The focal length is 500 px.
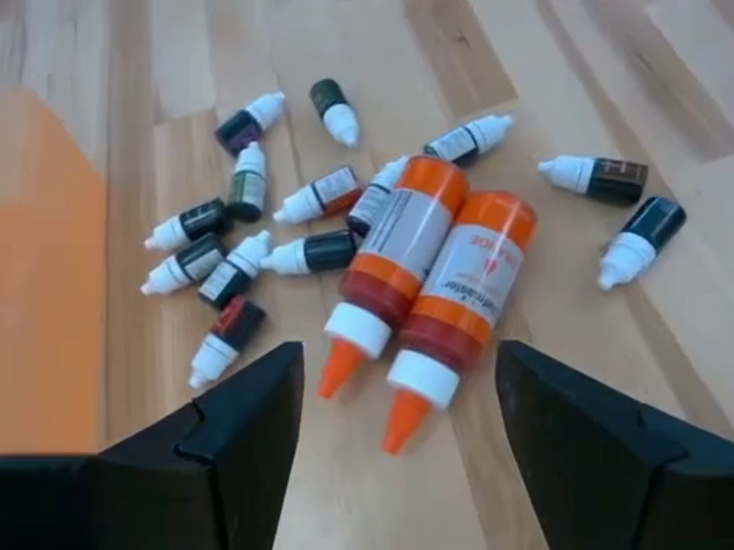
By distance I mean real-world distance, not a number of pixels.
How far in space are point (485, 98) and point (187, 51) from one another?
22.0 cm

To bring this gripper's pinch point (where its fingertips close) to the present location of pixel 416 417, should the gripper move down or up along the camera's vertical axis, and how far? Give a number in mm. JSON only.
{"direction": "down", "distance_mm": 36}

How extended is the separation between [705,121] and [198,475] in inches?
11.60

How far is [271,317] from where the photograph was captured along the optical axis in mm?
251

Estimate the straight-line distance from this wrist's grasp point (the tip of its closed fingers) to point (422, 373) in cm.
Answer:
8.8

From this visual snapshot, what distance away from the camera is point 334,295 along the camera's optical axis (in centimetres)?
25.0

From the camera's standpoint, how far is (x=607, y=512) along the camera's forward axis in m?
0.067

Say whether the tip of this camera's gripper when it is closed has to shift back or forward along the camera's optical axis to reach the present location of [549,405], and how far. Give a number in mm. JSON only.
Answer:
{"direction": "back", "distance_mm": 28}

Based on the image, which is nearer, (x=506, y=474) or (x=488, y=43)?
(x=506, y=474)

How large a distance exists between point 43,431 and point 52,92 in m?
0.259

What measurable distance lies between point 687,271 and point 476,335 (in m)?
0.106

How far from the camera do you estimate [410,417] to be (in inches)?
7.69

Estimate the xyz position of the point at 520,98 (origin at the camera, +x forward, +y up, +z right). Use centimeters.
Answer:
(28.2, 10.0, 8.7)

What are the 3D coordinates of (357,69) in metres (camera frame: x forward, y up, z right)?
(0.317, 0.131, -0.007)

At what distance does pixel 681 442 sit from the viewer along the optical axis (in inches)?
2.46

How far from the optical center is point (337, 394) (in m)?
0.228

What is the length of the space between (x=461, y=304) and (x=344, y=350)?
0.172 ft

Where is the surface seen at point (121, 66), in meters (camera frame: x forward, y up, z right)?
(0.365, 0.156, -0.183)

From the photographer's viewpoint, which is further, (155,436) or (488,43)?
(488,43)

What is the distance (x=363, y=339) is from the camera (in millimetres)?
208

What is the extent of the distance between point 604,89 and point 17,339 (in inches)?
14.09

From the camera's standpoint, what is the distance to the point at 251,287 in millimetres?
260

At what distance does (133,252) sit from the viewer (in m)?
0.286

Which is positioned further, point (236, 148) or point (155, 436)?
point (236, 148)

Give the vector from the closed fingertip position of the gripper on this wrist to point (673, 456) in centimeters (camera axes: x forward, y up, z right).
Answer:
(-5.0, -0.2, 2.9)

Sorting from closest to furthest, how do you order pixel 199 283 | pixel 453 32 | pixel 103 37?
pixel 199 283 < pixel 453 32 < pixel 103 37

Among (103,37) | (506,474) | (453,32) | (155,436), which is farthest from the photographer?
(103,37)
